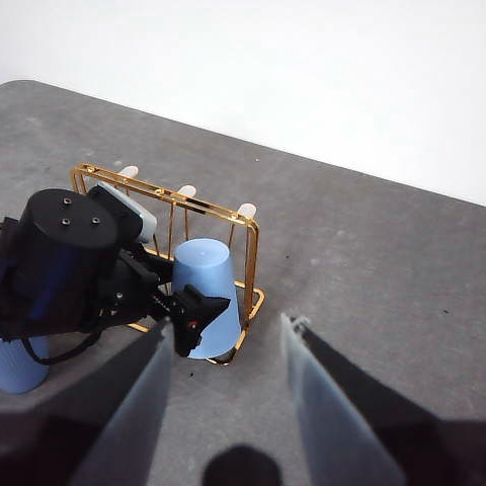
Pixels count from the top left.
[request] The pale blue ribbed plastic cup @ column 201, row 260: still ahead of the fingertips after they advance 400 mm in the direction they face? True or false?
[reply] false
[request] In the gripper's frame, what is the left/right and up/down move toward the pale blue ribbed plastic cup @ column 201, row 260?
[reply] The in-plane displacement from the gripper axis to the pale blue ribbed plastic cup @ column 201, row 260 amounts to 3 cm to the left and 10 cm down.
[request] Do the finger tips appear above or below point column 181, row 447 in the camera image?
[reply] In the camera image, the finger tips are above point column 181, row 447.
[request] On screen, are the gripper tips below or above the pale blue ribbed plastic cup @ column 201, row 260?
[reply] In the picture, the gripper tips are below the pale blue ribbed plastic cup @ column 201, row 260.
